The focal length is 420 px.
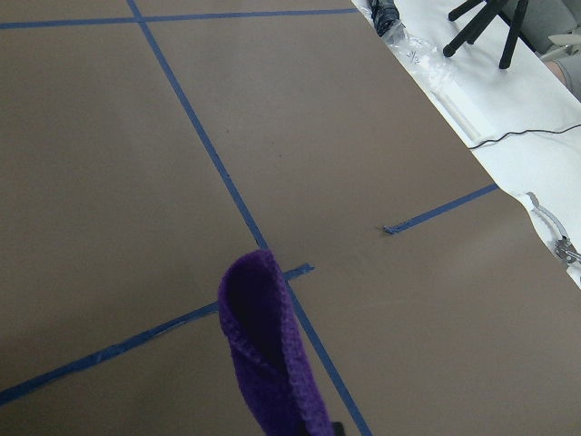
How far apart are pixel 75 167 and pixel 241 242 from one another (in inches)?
7.27

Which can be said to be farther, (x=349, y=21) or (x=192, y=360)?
(x=349, y=21)

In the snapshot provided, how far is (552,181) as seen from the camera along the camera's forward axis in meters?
0.89

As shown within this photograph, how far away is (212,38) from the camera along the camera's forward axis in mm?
596

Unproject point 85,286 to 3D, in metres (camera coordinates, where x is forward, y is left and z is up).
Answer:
(0.374, 0.182, -0.059)

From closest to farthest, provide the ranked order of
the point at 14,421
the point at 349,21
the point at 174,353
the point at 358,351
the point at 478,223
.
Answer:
1. the point at 14,421
2. the point at 174,353
3. the point at 358,351
4. the point at 478,223
5. the point at 349,21

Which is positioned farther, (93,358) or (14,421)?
(93,358)

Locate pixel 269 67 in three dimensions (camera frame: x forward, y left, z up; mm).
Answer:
(605, 31, 219)

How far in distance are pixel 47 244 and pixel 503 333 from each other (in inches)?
19.75

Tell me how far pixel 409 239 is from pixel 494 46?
2.766 ft

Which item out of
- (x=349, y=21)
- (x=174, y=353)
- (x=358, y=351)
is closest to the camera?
(x=174, y=353)

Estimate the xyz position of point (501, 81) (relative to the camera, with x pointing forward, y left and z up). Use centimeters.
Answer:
(102.7, -51.3, 33.9)

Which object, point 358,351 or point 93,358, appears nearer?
point 93,358

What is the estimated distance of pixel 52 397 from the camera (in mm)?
324

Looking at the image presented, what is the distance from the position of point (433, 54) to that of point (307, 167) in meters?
0.60

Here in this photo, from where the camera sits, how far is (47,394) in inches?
12.75

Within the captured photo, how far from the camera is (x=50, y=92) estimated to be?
464 mm

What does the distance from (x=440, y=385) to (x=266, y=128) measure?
0.36 meters

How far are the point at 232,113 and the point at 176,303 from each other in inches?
10.20

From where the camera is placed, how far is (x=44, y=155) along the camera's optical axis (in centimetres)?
42.4

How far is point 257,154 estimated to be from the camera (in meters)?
0.52

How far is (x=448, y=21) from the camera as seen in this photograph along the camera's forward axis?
1084mm

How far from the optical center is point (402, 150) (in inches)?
24.08
